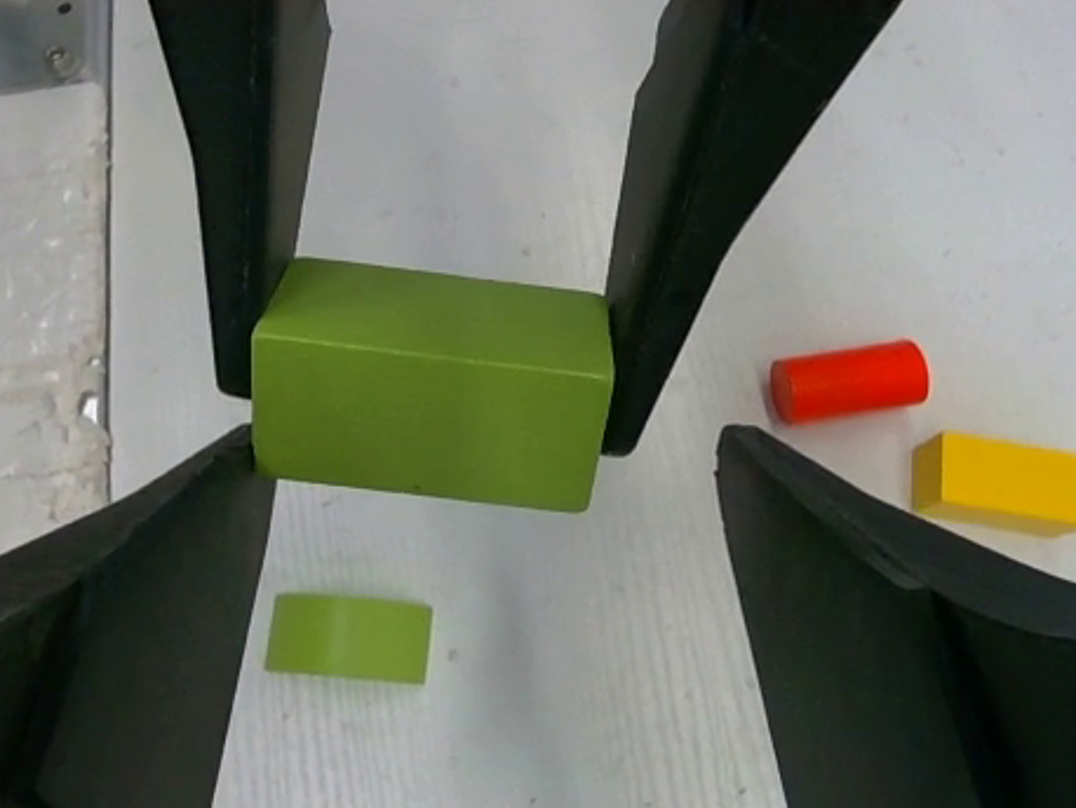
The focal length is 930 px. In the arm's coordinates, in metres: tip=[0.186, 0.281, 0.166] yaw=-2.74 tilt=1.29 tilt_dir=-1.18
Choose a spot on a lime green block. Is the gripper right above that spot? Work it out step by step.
Lime green block: at (414, 381)
Going straight down, the gripper lands at: (505, 424)
Gap right in the image ≈ -0.014 m
Gap up in the image ≈ 0.001 m
Image right, in the arm's axes = (cos(yaw), sin(yaw)) = (cos(-2.74), sin(-2.74)) = (-0.920, -0.391)
Image up, in the arm's axes = (-sin(yaw), cos(yaw)) = (0.391, -0.920)
Move = gap right × image right + gap up × image up = -0.014 × (-0.920, -0.391) + 0.001 × (0.391, -0.920) = (0.013, 0.005) m
Goal = tip + move = (0.186, 0.281) + (0.013, 0.005) = (0.199, 0.286) m
Distance to move = √(0.013² + 0.005²) = 0.014 m
Lined up (within 0.02 m)? 0.014 < 0.02, so yes
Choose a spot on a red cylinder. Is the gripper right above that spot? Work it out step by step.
Red cylinder: at (868, 379)
Going straight down, the gripper lands at: (505, 424)
Gap right in the image ≈ 0.129 m
Gap up in the image ≈ 0.067 m
Image right, in the arm's axes = (cos(yaw), sin(yaw)) = (cos(-2.74), sin(-2.74)) = (-0.920, -0.391)
Image up, in the arm's axes = (-sin(yaw), cos(yaw)) = (0.391, -0.920)
Move = gap right × image right + gap up × image up = 0.129 × (-0.920, -0.391) + 0.067 × (0.391, -0.920) = (-0.092, -0.112) m
Goal = tip + move = (0.186, 0.281) + (-0.092, -0.112) = (0.094, 0.169) m
Distance to move = √((-0.092)² + (-0.112)²) = 0.145 m
Lined up (within 0.02 m)? 0.145 ≥ 0.02, so no
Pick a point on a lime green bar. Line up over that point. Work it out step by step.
Lime green bar: at (337, 637)
Going straight down, the gripper lands at: (505, 424)
Gap right in the image ≈ -0.053 m
Gap up in the image ≈ -0.020 m
Image right, in the arm's axes = (cos(yaw), sin(yaw)) = (cos(-2.74), sin(-2.74)) = (-0.920, -0.391)
Image up, in the arm's axes = (-sin(yaw), cos(yaw)) = (0.391, -0.920)
Move = gap right × image right + gap up × image up = -0.053 × (-0.920, -0.391) + (-0.020) × (0.391, -0.920) = (0.041, 0.039) m
Goal = tip + move = (0.186, 0.281) + (0.041, 0.039) = (0.227, 0.320) m
Distance to move = √(0.041² + 0.039²) = 0.057 m
Lined up already (within 0.02 m)? 0.057 ≥ 0.02, so no
